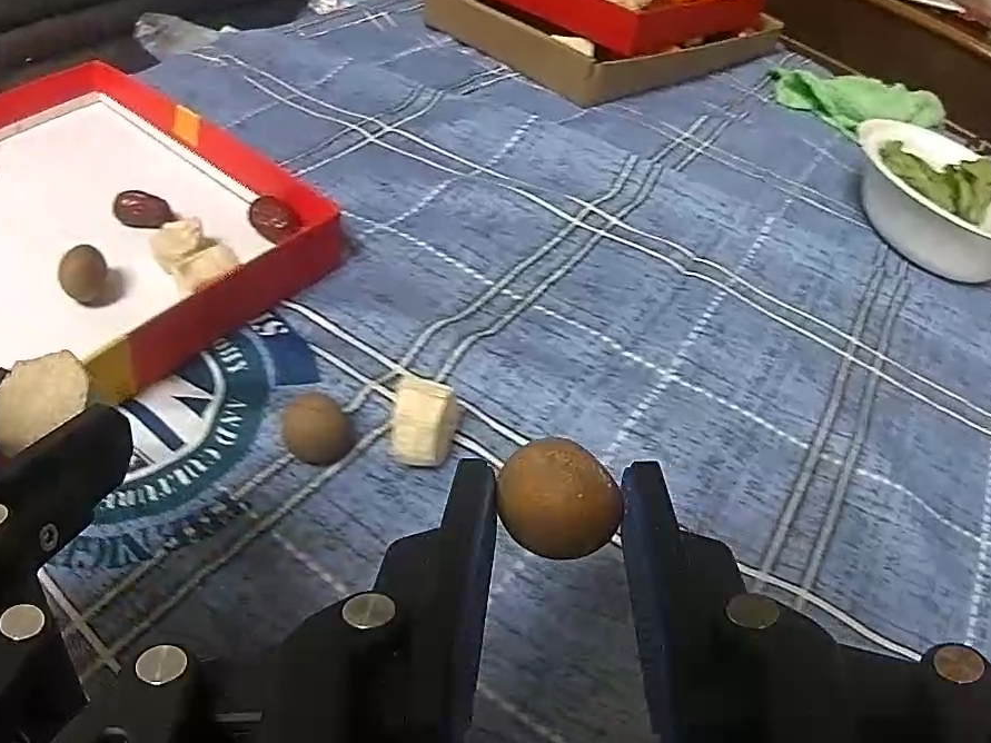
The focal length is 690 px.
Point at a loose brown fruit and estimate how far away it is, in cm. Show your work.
Location: (318, 428)
Opposite edges: (288, 400), (344, 456)
Span in pixels = sqrt((344 - 288)^2 + (456 - 400)^2) = 79 px
Physical span ≈ 2.7 cm
Distance = focal length * physical span / span in pixels = 690 * 2.7 / 79 = 23.6 cm
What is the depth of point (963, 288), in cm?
38.2
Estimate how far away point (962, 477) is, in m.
0.262
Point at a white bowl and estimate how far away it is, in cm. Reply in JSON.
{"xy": [952, 234], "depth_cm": 35.1}
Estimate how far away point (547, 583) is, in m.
0.204
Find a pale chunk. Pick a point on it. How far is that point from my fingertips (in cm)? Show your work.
Where the fingertips would meet: at (559, 508), depth ≈ 12.9 cm
Pale chunk: at (423, 419), depth ≈ 21.7 cm
Ahead = object depth - fingertip depth = 21.7 - 12.9 = 8.8 cm
Right of the fingertips ≈ -4.3 cm
Down from the fingertips ≈ -0.4 cm
Total distance = sqrt(ahead^2 + right^2 + down^2) = sqrt(8.8^2 + (-4.3)^2 + (-0.4)^2) = 9.8 cm
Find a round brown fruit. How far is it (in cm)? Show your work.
Location: (561, 493)
Opposite edges: (511, 455), (602, 546)
Span in pixels = sqrt((602 - 511)^2 + (546 - 455)^2) = 129 px
Physical span ≈ 2.2 cm
Distance = focal length * physical span / span in pixels = 690 * 2.2 / 129 = 11.8 cm
